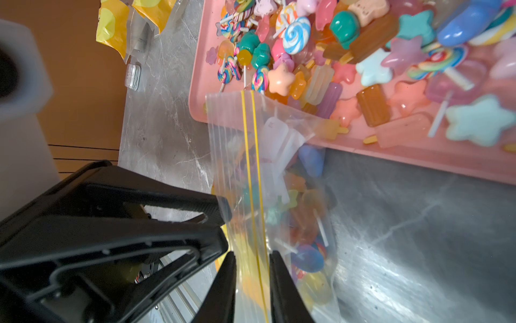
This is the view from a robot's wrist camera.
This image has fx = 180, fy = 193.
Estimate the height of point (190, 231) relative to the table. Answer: 10.9 centimeters
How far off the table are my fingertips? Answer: 8.3 centimeters
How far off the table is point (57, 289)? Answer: 15.0 centimeters
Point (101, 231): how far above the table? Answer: 13.9 centimeters
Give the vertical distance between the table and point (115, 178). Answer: 12.8 centimeters
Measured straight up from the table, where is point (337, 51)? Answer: 1.9 centimeters
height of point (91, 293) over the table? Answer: 13.8 centimeters
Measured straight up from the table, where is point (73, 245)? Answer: 14.8 centimeters
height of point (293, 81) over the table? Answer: 2.0 centimeters
